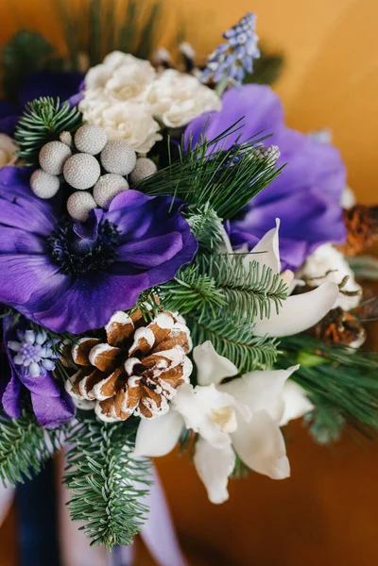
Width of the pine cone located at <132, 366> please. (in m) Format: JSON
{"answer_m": 0.047}
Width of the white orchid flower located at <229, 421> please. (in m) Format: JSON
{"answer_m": 0.070}
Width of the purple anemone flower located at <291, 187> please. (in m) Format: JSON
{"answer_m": 0.077}
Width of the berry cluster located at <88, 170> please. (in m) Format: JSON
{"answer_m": 0.045}
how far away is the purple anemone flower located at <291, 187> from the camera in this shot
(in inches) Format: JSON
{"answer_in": 13.3}
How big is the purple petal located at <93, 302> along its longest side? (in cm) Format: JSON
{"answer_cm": 4.0}
